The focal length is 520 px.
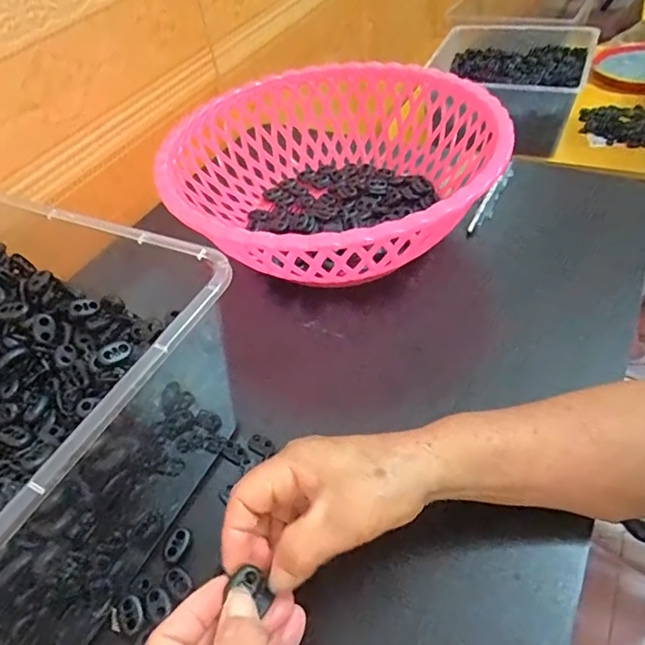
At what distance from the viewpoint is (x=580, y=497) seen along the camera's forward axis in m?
0.289

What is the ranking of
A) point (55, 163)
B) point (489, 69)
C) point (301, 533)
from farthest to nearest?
point (489, 69) → point (55, 163) → point (301, 533)

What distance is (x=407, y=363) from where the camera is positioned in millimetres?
1342

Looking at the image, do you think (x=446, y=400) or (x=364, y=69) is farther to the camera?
(x=446, y=400)

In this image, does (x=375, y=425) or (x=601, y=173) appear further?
(x=375, y=425)

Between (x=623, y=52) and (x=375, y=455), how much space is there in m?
1.222

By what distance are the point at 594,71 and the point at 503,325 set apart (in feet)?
1.859

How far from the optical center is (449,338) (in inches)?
50.95

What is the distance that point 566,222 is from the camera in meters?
1.031

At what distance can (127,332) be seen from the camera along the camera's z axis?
354mm

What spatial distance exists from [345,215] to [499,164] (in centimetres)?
15.8

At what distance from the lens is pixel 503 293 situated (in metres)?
1.202

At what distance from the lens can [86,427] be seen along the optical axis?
9.03 inches

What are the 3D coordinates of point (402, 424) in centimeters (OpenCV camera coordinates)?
(21.4, 27.3, 139.6)

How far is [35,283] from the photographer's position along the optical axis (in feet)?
1.224

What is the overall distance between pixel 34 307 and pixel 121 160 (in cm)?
24.4

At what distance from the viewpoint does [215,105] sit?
0.527 metres

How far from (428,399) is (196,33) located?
102.9cm

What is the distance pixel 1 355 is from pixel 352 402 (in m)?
1.111

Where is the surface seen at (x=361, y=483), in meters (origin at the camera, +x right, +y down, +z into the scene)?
(0.019, 0.080, 0.259)

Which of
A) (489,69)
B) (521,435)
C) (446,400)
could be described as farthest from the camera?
(446,400)

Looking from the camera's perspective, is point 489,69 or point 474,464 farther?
point 489,69

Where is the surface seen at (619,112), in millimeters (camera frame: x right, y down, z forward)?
(566, -401, 995)
